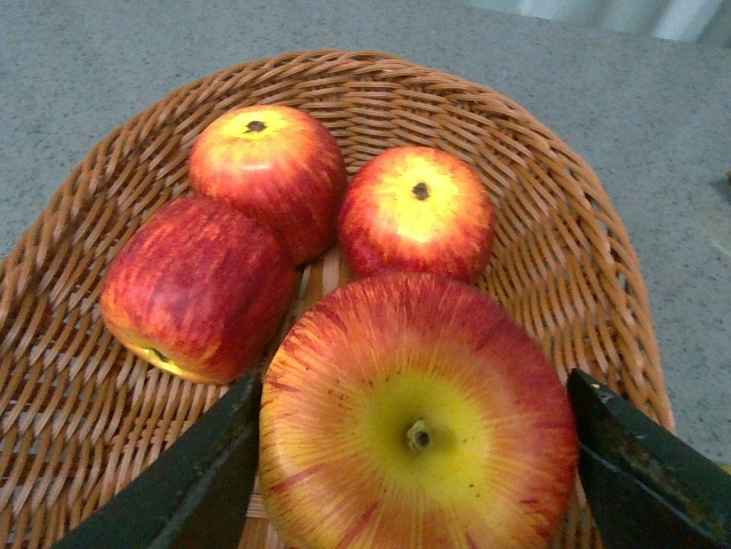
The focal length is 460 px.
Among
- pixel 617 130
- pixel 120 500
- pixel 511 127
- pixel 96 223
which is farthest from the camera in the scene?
pixel 617 130

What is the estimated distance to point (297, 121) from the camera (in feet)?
0.634

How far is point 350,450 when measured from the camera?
3.13 inches

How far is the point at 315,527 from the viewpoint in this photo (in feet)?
0.249

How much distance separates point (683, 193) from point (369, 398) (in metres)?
0.302

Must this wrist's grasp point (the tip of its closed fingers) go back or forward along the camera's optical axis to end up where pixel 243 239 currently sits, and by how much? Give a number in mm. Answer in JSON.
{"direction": "forward", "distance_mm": 66}

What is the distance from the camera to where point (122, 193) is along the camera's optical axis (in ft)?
0.673

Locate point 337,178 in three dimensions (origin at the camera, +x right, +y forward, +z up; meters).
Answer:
(-0.012, 0.202, 0.045)

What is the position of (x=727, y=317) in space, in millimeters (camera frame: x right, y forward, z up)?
(195, 243, -19)

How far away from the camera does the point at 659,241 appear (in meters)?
0.269

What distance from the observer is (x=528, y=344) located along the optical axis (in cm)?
9.1

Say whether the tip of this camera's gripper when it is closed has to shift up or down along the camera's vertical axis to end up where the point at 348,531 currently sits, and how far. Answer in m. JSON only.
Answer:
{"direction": "down", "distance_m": 0.020}

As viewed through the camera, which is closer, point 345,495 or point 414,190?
point 345,495

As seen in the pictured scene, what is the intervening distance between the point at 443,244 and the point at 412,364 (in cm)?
9.7

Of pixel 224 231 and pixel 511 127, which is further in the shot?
pixel 511 127

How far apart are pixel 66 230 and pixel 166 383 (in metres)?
0.076

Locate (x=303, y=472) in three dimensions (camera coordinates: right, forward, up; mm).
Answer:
(-11, 79, -33)

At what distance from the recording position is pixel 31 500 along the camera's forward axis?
0.159 metres

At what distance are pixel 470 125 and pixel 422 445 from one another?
0.191 metres

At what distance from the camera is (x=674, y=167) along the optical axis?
0.304 meters

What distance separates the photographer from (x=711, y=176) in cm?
30.1

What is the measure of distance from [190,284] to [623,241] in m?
0.167

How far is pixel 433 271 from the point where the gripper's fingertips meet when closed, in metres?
0.081

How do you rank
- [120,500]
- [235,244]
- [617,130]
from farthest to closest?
[617,130]
[235,244]
[120,500]

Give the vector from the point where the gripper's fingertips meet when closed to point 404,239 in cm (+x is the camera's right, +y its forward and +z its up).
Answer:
(0.6, 7.3, 3.7)

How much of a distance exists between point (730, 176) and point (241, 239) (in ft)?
1.012

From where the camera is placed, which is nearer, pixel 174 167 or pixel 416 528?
pixel 416 528
